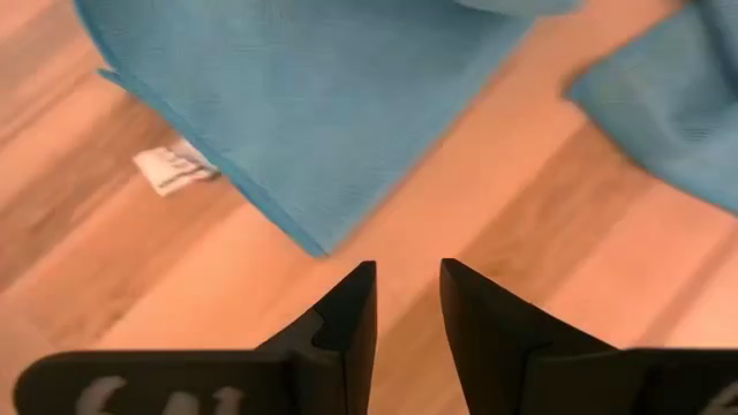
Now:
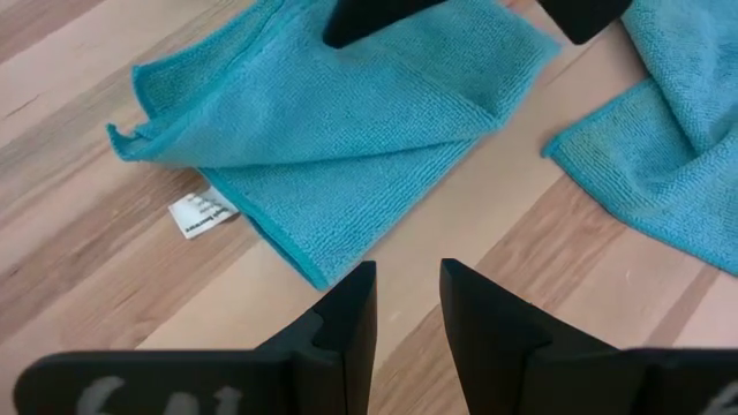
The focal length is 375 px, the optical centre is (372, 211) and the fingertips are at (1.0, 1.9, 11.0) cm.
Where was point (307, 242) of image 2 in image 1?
[297, 208]
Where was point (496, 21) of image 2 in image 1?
out of view
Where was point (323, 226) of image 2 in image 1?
[315, 189]
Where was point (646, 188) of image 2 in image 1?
[682, 135]
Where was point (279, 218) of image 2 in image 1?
[264, 181]
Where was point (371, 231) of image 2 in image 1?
[372, 192]
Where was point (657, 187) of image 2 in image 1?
[696, 133]
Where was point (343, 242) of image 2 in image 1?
[339, 206]
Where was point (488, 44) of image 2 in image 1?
out of view
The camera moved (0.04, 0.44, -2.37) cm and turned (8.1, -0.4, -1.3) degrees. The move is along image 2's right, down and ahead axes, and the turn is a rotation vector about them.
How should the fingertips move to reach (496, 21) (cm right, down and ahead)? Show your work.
In image 1: out of view, so can't triangulate
Estimated depth ≈ 21.5 cm
Right of the camera = (x − centre x) × depth / focal length = (496 − 372) × 21.5 / 375 = 7.1 cm
Down from the camera = (y − centre y) × depth / focal length = (21 − 211) × 21.5 / 375 = -10.9 cm
Offset = (right, down, depth) − fingertips = (7.1, -10.9, 21.5) − (1.0, 1.9, 11.0) = (6.1, -12.8, 10.5) cm
Would the fingertips close on that exact spot? no
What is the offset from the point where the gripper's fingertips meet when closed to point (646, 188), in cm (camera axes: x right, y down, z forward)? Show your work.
In image 1: (682, 135)
Lens distortion: small
Corrected for the turn = (682, 135) rotated by (-8.1, 0.4, 1.3) degrees = (682, 196)
Disparity in x = 682 − 646 = 36 px
Pixels from centre = 682 − 372 = 310 px
Depth = (focal length × move right − pixels from centre × move ahead) / disparity = (375 × 0.04 − 310 × (-2.37)) / 36 = (15 − (-734.7)) / 36 = 749.7 / 36 = 20.8 cm
Right of the camera ≈ 15.4 cm
Down from the camera ≈ -1.3 cm
Offset = (right, down, depth) − fingertips = (15.4, -1.3, 20.8) − (1.0, 1.9, 11.0) = (14.4, -3.2, 9.8) cm
Would the fingertips close on that exact spot? no
